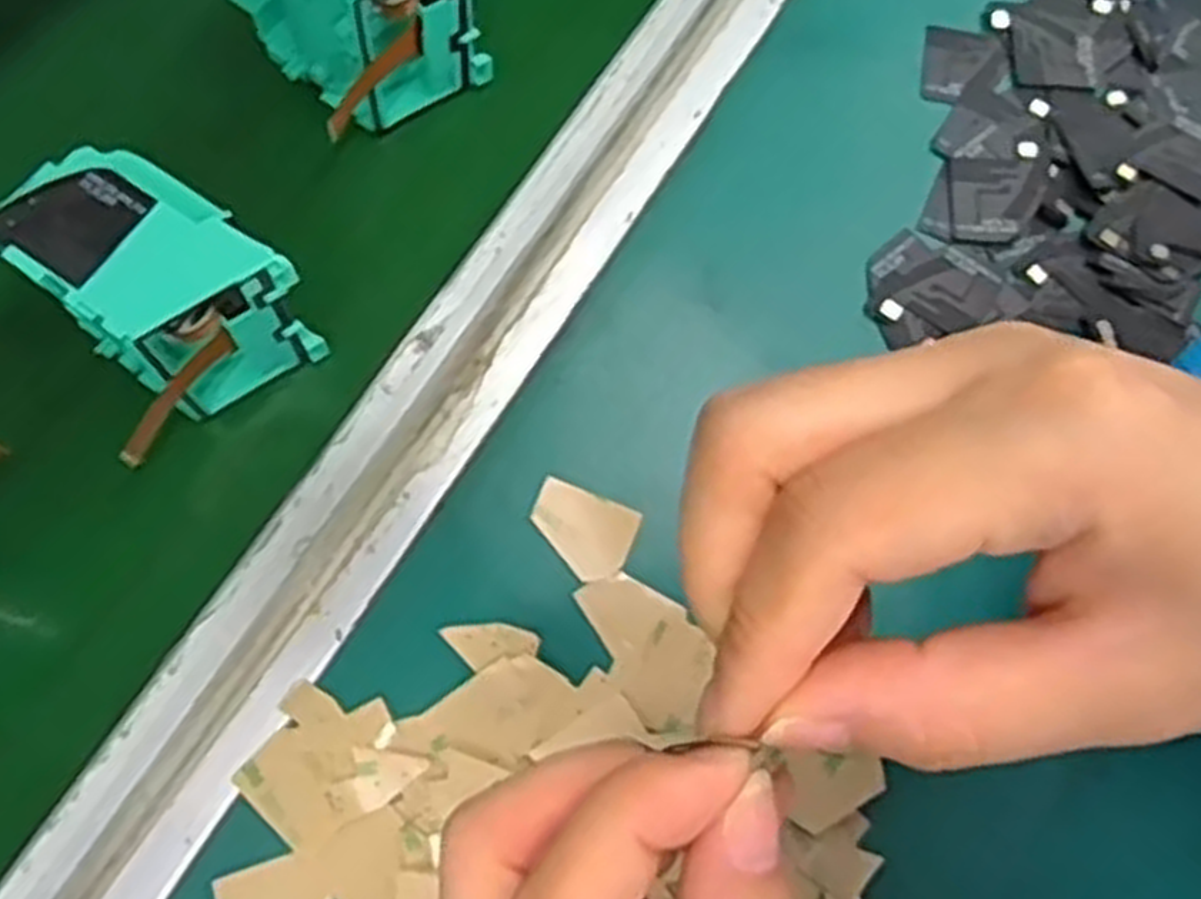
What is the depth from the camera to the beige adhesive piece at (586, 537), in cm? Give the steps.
Edges: (530, 514), (629, 554)
Real span across the view ≈ 3.0 cm
Apparent span = √((629 − 530)² + (554 − 514)²) = 107 px
Focal length ≈ 1120 px
Distance from the camera = focal length × real span ÷ apparent span = 1120 × 3.0 ÷ 107 = 31.4 cm
